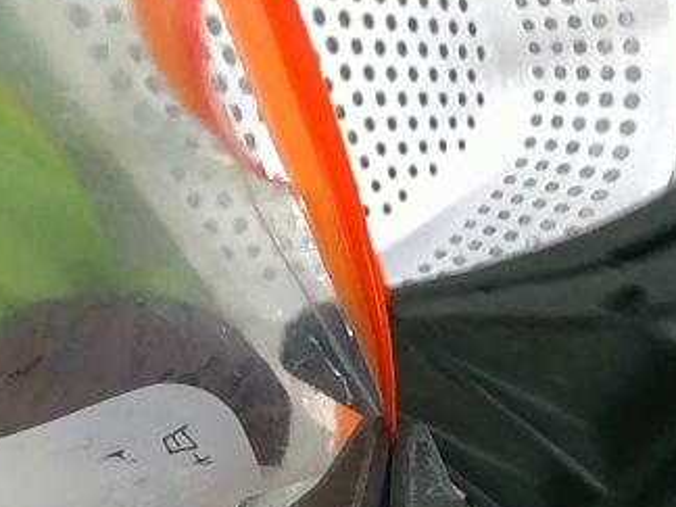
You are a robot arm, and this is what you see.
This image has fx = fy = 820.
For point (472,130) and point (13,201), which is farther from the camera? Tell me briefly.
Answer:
Farther: point (472,130)
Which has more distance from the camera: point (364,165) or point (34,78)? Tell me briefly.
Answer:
Looks like point (364,165).
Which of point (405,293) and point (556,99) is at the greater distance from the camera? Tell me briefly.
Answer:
Point (556,99) is the more distant one.
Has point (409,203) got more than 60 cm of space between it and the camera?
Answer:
no
